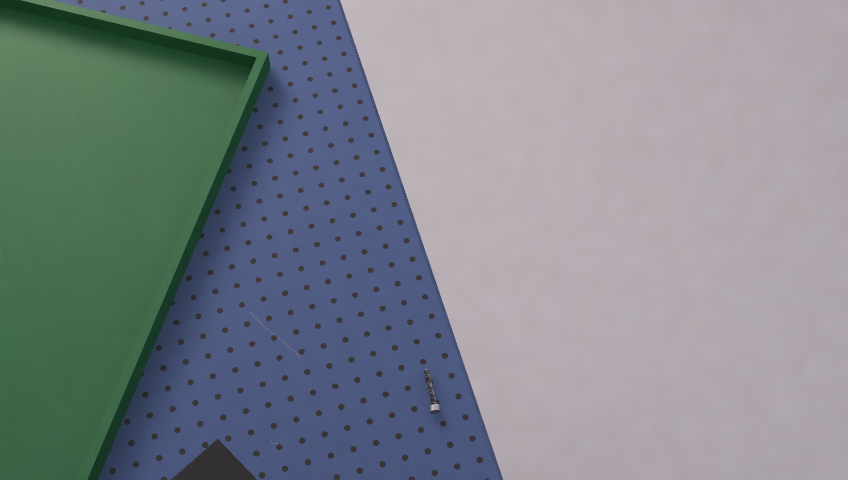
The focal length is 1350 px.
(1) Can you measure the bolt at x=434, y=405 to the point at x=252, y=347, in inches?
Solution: about 3.9 in
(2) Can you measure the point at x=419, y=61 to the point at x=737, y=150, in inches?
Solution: about 16.1 in
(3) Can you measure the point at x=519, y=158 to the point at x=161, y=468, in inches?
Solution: about 40.7 in
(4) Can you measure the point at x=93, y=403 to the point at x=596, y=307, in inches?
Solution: about 37.3 in
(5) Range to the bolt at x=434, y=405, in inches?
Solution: about 26.1 in
